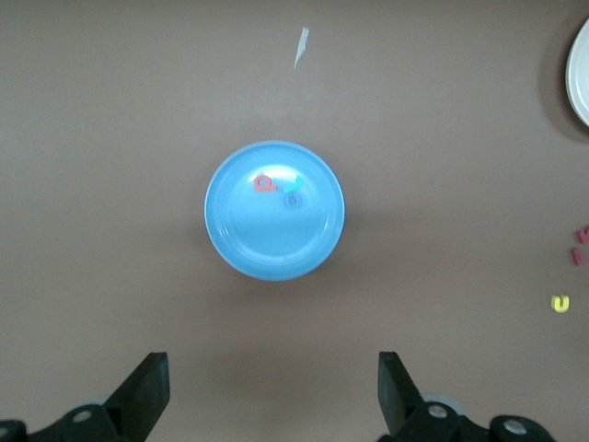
distance left right from fingers to the blue plate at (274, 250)? (Unit: centimeters)
Left: 2.4 cm.
Would the gripper still be short of the blue plate after advancing 65 cm in the direction it points? Answer yes or no.
No.
